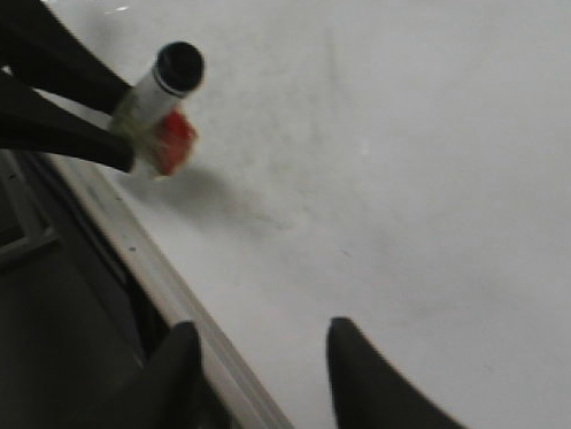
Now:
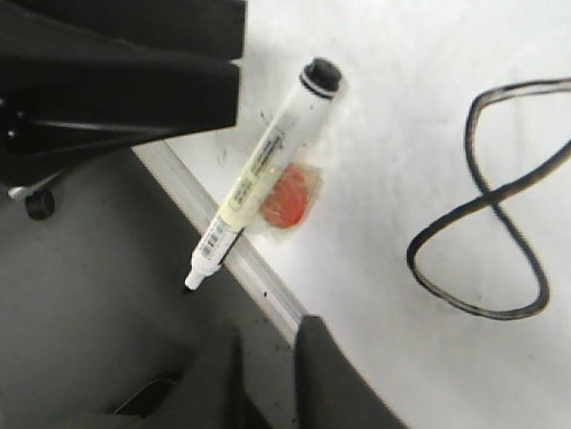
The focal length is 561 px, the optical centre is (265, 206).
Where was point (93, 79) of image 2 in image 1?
moved
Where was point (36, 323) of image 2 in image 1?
out of view
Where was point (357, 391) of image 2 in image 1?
on the gripper
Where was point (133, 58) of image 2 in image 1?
moved
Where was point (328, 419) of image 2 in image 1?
on the gripper
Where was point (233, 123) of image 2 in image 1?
moved
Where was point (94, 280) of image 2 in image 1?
out of view
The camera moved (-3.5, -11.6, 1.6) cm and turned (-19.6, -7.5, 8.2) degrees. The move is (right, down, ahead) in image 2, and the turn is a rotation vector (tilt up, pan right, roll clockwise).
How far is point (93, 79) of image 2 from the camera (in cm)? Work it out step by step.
Same point in image 1: it moved, so can't triangulate
Depth ≈ 15.6 cm
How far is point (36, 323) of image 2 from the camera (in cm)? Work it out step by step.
Same point in image 1: out of view, so can't triangulate
Depth ≈ 136.0 cm
